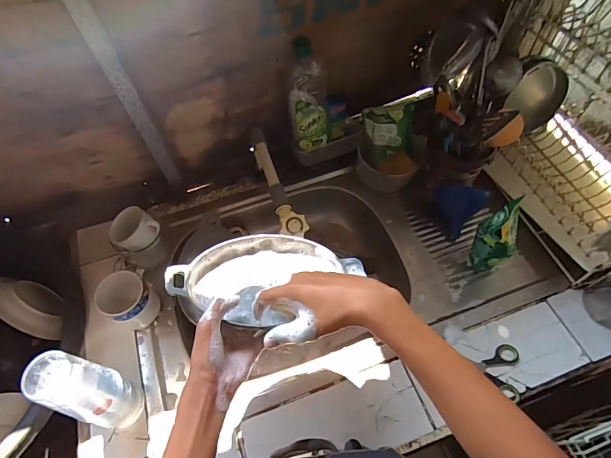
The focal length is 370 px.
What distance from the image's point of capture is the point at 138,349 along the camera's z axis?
2.246 feet

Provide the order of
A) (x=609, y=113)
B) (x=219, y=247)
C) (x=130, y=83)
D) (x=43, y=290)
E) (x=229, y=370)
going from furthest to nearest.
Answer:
1. (x=609, y=113)
2. (x=43, y=290)
3. (x=130, y=83)
4. (x=219, y=247)
5. (x=229, y=370)

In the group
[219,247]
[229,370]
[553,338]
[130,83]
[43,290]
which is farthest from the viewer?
[43,290]

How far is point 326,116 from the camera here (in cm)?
78.3

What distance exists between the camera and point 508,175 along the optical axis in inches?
30.95

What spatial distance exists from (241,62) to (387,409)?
25.89 inches

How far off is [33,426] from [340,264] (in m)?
0.543

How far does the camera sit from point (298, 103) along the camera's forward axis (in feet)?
2.418

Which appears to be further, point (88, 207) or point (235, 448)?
point (88, 207)

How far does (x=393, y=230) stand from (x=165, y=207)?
51.7 cm

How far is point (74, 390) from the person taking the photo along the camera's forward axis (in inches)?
18.29

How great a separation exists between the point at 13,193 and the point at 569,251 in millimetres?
1099

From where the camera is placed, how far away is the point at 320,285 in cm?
41.0

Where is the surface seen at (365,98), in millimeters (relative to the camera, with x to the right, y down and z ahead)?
(135, -300, 864)

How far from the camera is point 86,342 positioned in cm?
68.4

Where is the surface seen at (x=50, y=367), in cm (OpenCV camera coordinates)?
(-32.2, 17.4, 45.5)

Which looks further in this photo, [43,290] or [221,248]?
[43,290]

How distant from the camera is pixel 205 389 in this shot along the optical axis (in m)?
0.411

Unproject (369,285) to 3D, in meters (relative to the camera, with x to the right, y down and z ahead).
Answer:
(0.065, 0.059, 0.393)

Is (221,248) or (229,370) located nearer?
(229,370)

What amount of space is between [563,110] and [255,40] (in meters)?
0.691

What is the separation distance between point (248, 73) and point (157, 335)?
0.526 metres

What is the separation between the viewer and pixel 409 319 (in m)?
0.371
